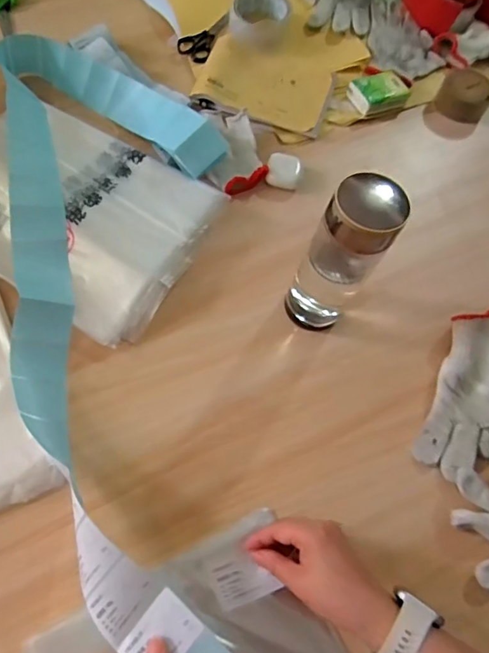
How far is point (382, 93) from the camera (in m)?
0.705
